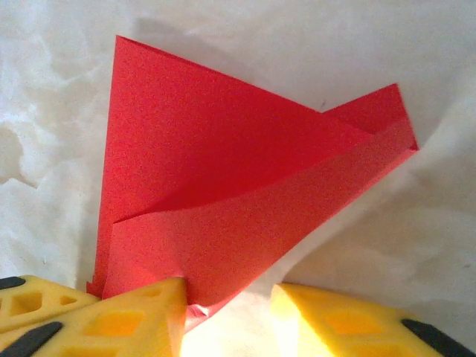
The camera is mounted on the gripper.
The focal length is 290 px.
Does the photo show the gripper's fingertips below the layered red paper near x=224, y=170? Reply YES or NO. YES.
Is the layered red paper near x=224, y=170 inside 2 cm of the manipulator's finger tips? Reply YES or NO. NO.
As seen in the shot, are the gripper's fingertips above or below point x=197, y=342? Above.
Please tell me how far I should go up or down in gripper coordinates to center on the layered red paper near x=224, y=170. Up: 4.0 cm.
